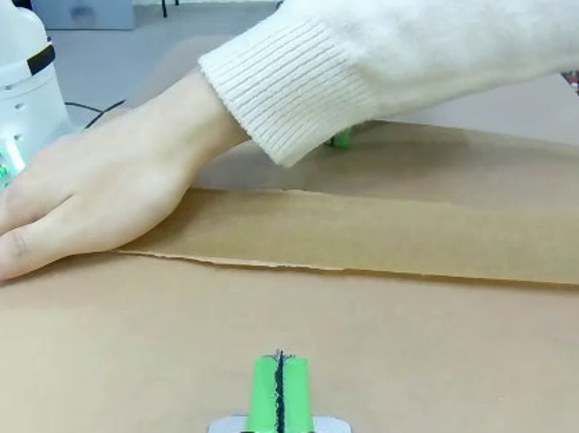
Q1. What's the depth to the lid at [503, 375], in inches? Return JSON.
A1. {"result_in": 6.5}

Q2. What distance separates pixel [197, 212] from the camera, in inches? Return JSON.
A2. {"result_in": 9.3}

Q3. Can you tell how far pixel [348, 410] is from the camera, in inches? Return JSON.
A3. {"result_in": 5.8}

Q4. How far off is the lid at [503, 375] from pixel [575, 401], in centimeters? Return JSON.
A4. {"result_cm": 2.9}

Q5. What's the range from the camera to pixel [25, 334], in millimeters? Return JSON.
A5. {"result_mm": 169}

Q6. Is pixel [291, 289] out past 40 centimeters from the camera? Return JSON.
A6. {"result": false}

